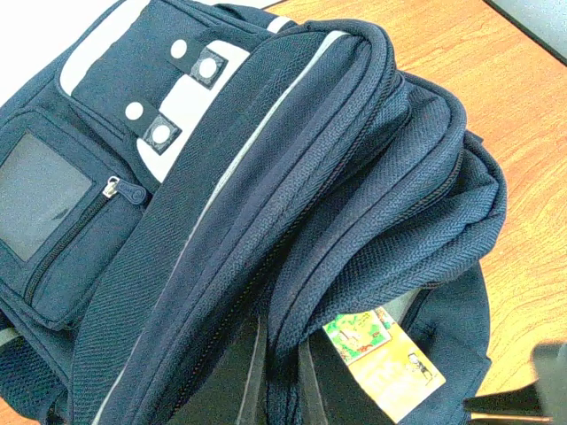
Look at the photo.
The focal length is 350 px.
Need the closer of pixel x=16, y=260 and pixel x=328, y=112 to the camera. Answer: pixel x=328, y=112
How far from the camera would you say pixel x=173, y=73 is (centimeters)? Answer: 30.9
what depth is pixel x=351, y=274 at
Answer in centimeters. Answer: 9.4
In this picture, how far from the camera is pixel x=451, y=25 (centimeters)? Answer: 50.1
